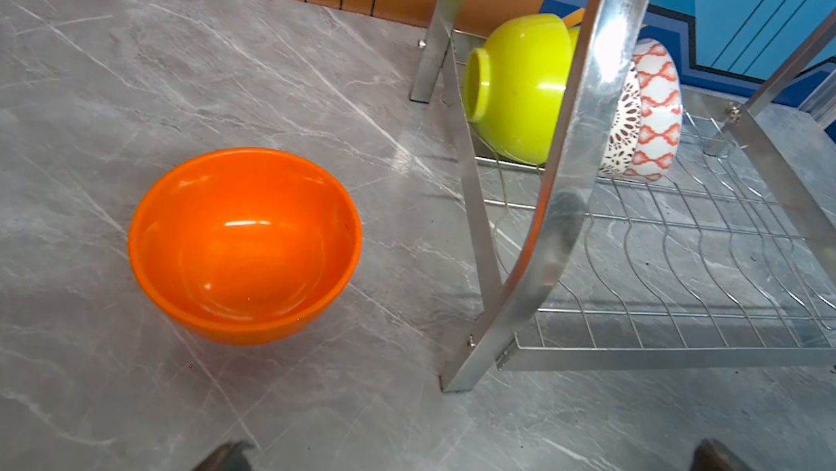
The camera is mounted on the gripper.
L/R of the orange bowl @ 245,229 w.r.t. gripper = left
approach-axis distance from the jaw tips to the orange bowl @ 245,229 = 0.177 m
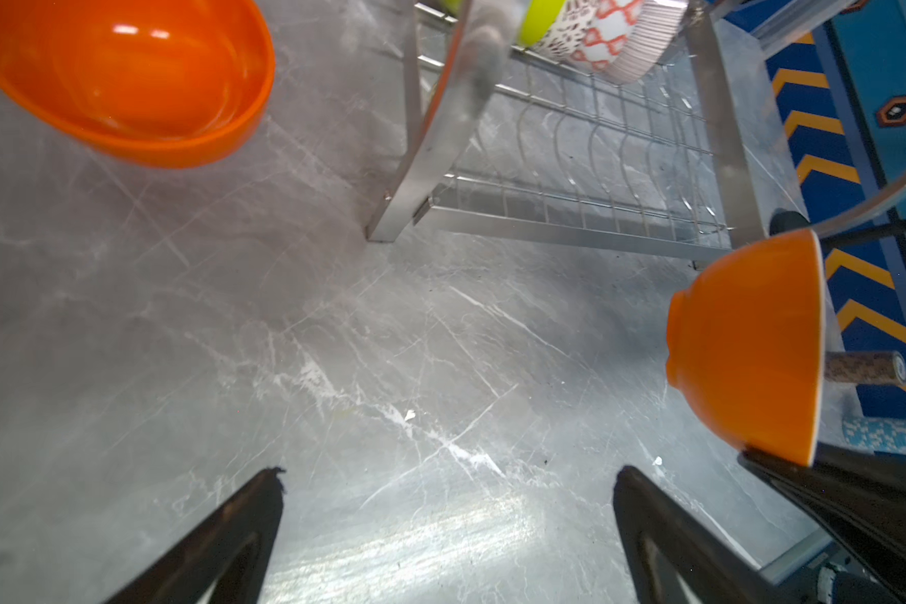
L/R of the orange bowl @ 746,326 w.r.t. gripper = right
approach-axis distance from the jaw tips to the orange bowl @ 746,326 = 0.068 m
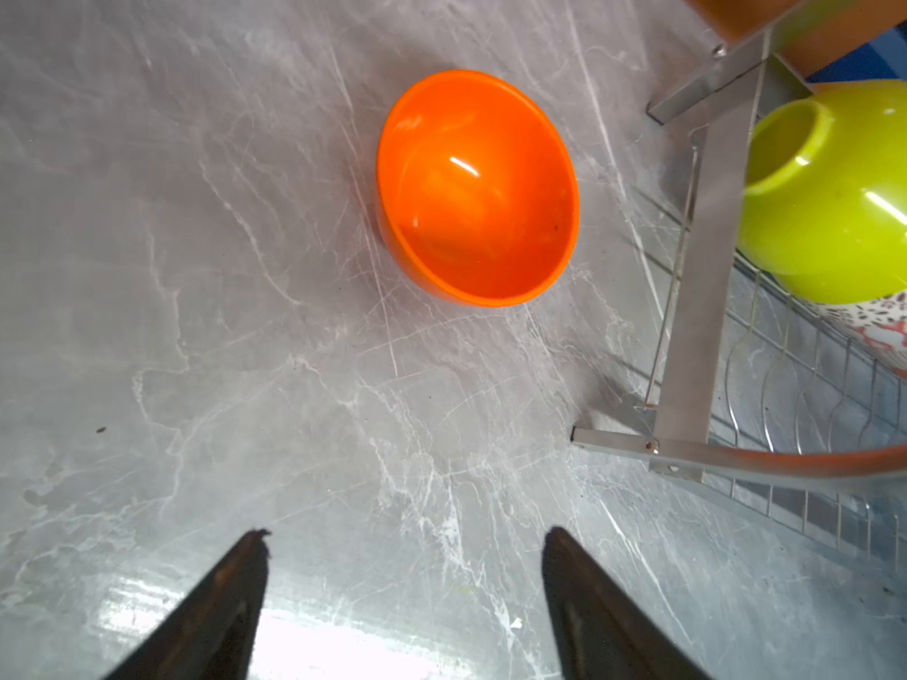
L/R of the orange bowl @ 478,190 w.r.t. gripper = right
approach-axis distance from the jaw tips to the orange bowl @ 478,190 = 0.170 m
